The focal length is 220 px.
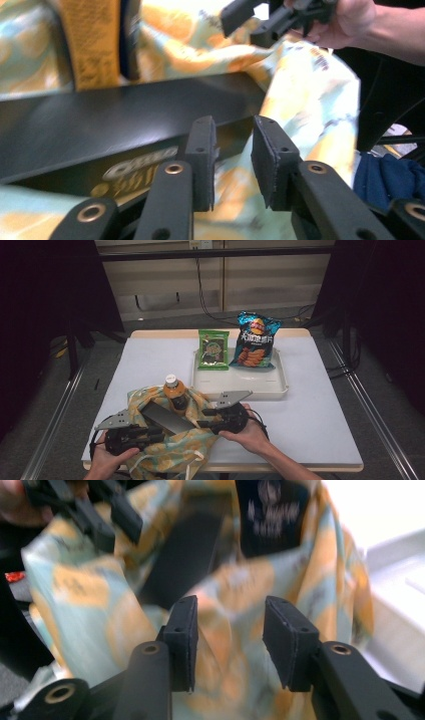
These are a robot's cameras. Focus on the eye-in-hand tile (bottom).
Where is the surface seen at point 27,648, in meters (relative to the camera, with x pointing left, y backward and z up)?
(0.295, -0.346, -0.078)

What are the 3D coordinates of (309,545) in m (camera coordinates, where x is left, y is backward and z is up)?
(-0.065, -0.146, 0.037)

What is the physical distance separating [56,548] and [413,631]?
23.9 centimetres

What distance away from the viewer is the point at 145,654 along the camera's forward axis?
0.213ft

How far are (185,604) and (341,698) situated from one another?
6.0 centimetres

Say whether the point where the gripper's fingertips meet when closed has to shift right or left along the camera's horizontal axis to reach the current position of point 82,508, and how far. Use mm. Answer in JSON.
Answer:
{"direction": "left", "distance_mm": 101}

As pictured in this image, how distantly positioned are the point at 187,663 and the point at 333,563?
10.8 centimetres

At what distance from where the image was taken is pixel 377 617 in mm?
152

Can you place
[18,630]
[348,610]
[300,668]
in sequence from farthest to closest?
[18,630], [348,610], [300,668]

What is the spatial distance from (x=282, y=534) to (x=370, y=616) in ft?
0.28

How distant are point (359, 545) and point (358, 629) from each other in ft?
0.25

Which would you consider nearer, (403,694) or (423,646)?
(403,694)

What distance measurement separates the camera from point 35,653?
359 mm

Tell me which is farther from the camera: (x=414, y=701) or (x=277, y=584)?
(x=277, y=584)

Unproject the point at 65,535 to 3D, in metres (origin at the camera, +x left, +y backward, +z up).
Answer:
(0.108, -0.159, 0.047)

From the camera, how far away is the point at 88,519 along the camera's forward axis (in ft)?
0.49

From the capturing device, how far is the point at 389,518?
266 mm

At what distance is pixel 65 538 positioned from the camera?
15.9 cm

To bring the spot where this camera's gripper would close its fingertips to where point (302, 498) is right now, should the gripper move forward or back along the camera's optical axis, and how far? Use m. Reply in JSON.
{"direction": "forward", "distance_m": 0.024}

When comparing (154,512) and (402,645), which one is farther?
(154,512)

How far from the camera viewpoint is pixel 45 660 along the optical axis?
37.7 centimetres

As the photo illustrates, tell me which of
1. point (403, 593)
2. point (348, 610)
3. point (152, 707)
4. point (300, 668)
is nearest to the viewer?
point (152, 707)

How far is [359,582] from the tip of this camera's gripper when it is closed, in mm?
97

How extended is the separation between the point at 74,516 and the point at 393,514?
1.143 feet

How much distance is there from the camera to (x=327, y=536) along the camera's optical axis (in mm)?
135

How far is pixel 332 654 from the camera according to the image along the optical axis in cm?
6.6

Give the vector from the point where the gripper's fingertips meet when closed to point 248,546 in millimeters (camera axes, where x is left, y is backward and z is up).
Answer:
(-20, -61, 49)
